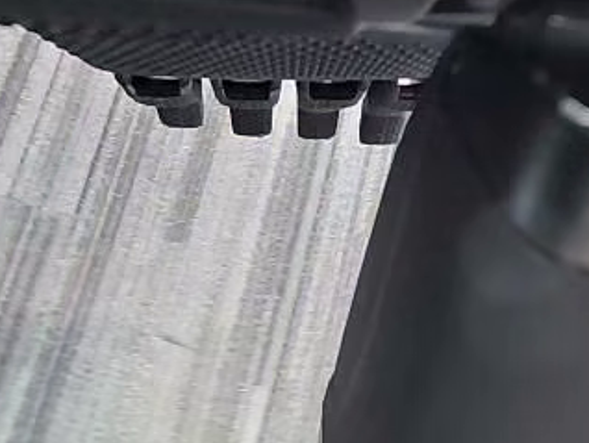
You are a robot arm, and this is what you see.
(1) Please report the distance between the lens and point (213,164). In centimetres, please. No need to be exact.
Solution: About 62 centimetres.
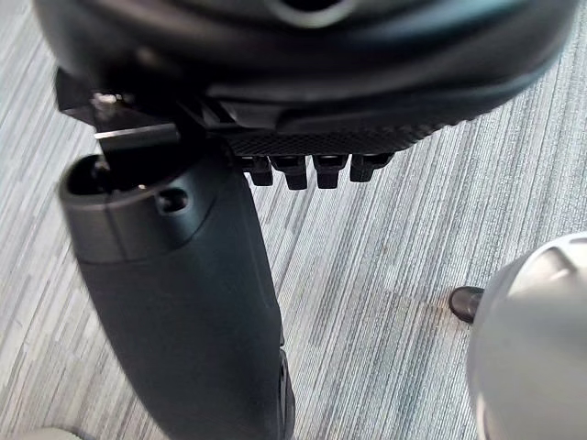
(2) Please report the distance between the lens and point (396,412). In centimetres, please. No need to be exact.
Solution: About 50 centimetres.
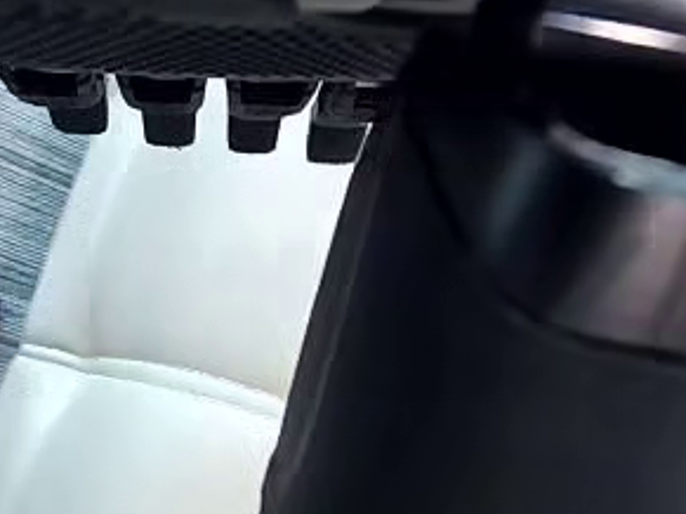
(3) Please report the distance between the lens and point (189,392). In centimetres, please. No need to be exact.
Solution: About 23 centimetres.
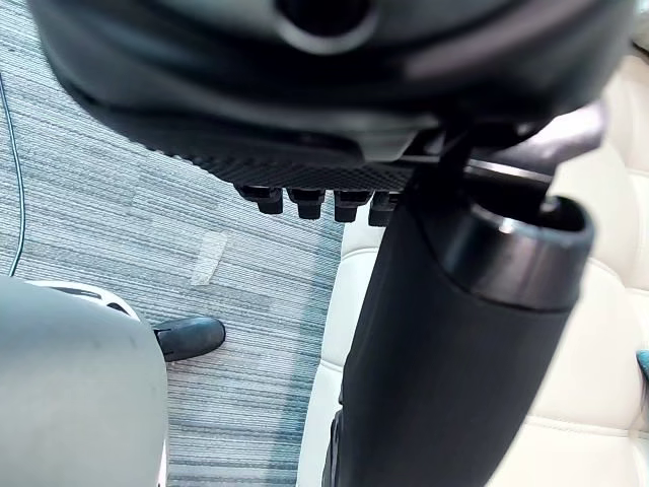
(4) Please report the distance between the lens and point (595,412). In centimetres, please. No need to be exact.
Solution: About 33 centimetres.
